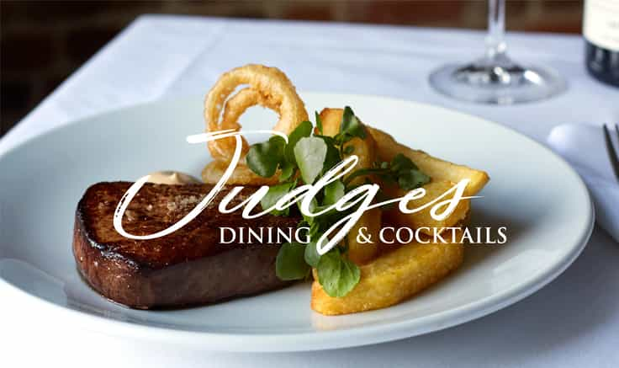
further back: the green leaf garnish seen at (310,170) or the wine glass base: wine glass base
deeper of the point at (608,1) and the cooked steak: point at (608,1)
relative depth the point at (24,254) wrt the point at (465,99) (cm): -23.9
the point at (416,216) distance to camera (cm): 55.5
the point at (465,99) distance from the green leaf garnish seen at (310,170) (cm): 29.0
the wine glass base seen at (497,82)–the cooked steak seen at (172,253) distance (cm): 36.3
